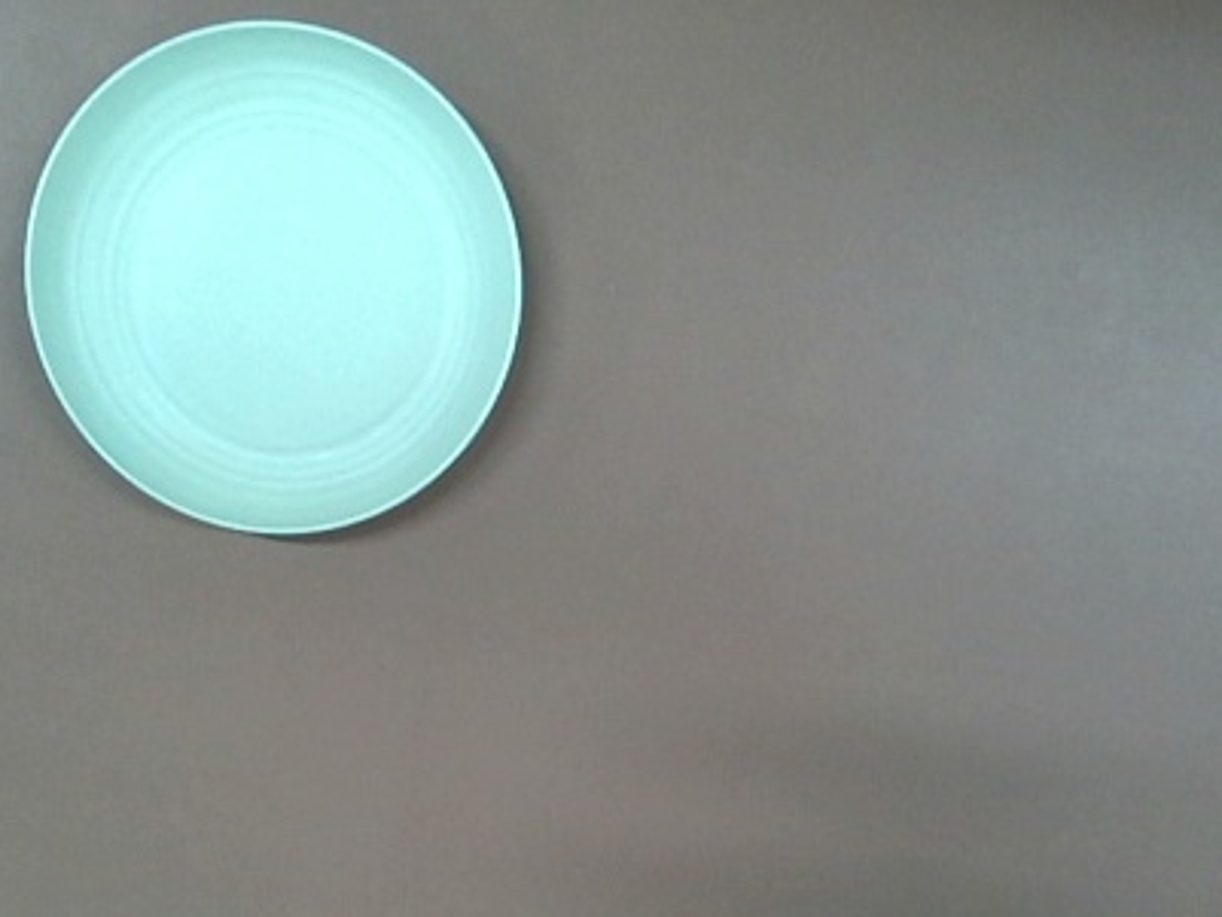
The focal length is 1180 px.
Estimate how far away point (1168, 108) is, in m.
0.55
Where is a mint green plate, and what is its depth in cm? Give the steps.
Location: (275, 263)
Edge pixels: (272, 22), (272, 531)
Span in the image = 531 - 22 = 509 px
True span ≈ 22.8 cm
Depth = focal length * true span / span in the image = 1180 * 22.8 / 509 = 52.9 cm
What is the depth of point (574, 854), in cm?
61.7
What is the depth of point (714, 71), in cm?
54.1
